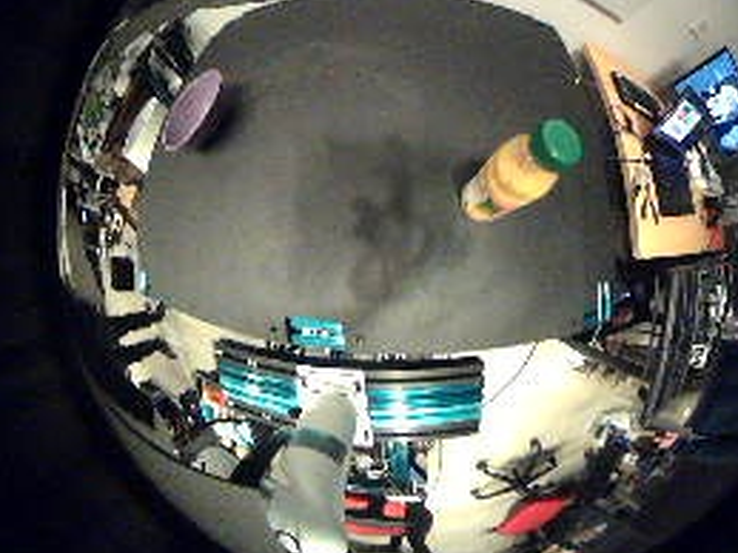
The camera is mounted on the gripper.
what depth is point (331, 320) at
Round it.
Somewhere near 34 cm.
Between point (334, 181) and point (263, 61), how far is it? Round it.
Around 39 cm, point to point.
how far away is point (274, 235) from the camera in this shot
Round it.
The camera is 35 cm from point (274, 235).
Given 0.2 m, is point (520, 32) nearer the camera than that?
No
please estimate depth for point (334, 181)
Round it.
Maybe 33 cm.
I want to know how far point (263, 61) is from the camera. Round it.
Its depth is about 34 cm.
